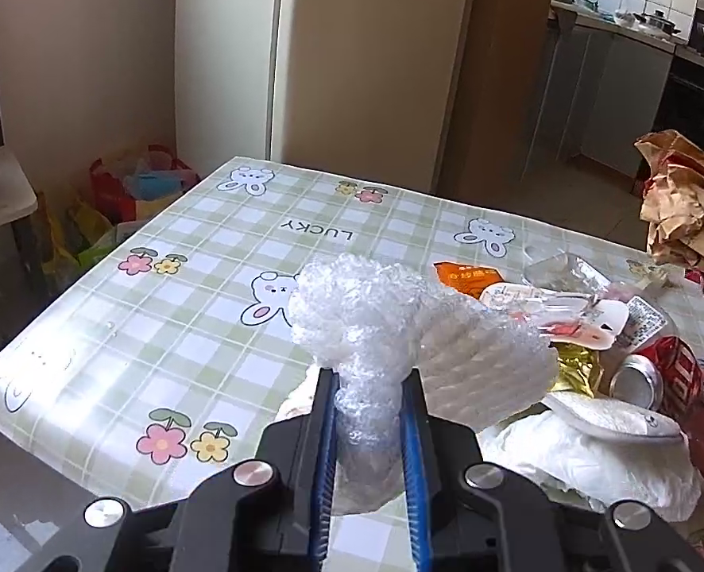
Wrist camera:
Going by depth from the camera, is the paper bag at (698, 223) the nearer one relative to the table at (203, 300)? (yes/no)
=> yes
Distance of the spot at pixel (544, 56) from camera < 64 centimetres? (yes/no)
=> no
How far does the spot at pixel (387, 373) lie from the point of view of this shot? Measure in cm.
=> 12 centimetres
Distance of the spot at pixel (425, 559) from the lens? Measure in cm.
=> 7 centimetres
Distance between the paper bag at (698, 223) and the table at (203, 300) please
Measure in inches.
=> 18 inches
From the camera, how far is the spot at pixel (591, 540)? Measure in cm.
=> 7 centimetres
